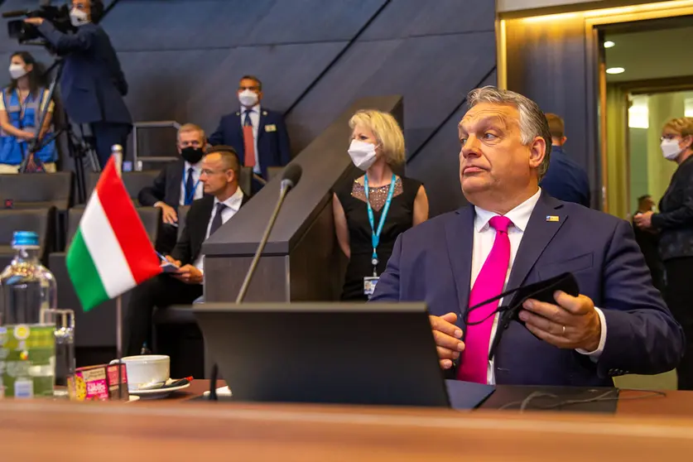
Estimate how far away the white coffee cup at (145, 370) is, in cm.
167.3
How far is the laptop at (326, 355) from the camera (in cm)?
106.2
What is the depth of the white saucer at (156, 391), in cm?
160.6
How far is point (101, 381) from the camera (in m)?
1.466
